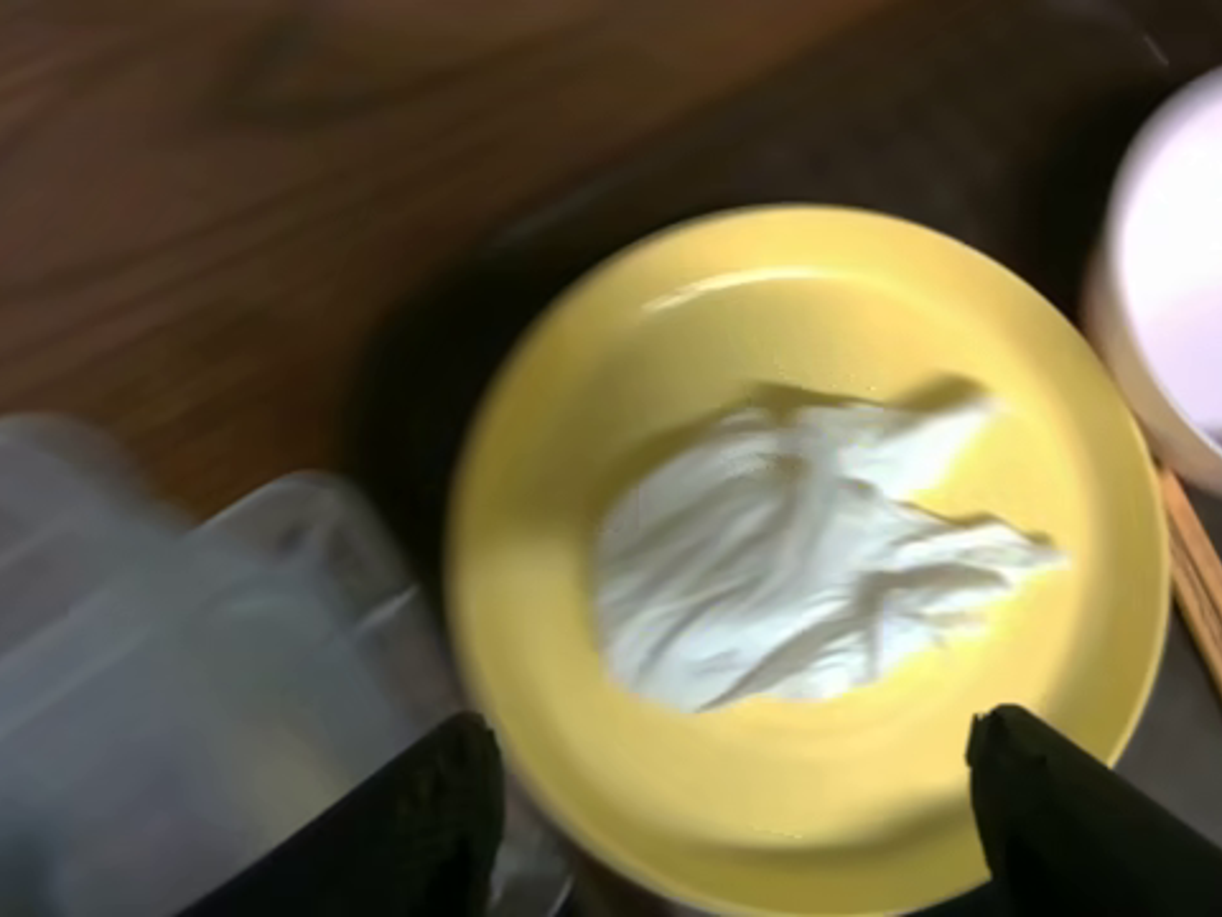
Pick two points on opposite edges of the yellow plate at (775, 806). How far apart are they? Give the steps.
Real size ≈ 18.2 cm
Edge pixels: (451, 560), (1164, 560)
Apparent size = 1164 - 451 = 713 px
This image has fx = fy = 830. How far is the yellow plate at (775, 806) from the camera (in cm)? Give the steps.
Depth = focal length · real size / apparent size = 830 · 18.2 / 713 = 21.2 cm
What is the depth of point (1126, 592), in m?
0.217
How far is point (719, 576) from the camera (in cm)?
21.3
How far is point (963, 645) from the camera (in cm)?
22.5
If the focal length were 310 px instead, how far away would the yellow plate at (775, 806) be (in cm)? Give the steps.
Depth = focal length · real size / apparent size = 310 · 18.2 / 713 = 7.9 cm
